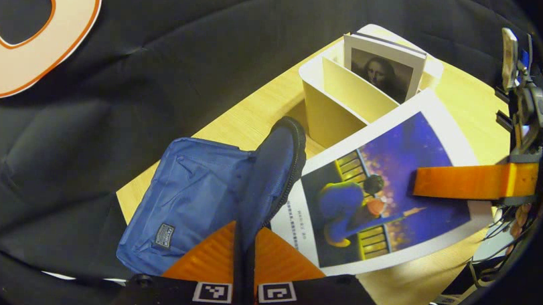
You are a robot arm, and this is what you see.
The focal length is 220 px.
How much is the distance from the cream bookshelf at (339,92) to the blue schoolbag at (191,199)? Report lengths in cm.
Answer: approximately 39.3 cm
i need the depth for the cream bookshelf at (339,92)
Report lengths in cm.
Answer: approximately 44.8 cm
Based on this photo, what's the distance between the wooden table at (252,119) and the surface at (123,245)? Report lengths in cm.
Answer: approximately 46.5 cm
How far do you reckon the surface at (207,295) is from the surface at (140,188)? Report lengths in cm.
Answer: approximately 50.3 cm
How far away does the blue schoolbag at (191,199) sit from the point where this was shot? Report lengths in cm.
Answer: approximately 34.8 cm
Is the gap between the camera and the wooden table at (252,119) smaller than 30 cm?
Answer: no
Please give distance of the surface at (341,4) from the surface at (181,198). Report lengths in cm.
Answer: approximately 84.5 cm
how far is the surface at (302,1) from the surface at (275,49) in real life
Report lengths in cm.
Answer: approximately 19.2 cm
